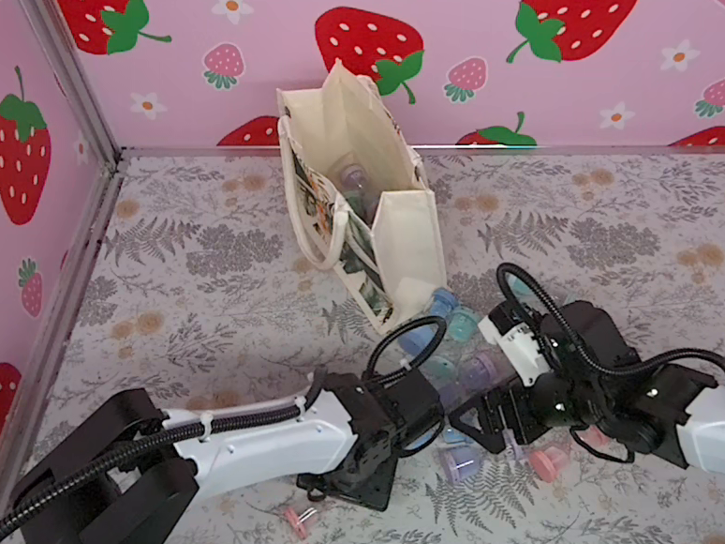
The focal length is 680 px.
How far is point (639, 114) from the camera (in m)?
1.23
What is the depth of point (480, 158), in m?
1.24
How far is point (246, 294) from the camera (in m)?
1.05
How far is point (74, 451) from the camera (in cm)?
47.0
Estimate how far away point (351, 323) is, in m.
1.02
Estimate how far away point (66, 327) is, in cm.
103.1
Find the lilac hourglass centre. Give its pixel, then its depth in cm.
(460, 463), 84.7 cm
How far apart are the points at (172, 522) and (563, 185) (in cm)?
90.3
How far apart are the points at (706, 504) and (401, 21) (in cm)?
79.7
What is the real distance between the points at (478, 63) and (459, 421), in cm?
61.2
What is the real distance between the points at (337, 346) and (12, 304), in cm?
47.5
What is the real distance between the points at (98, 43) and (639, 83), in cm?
90.0
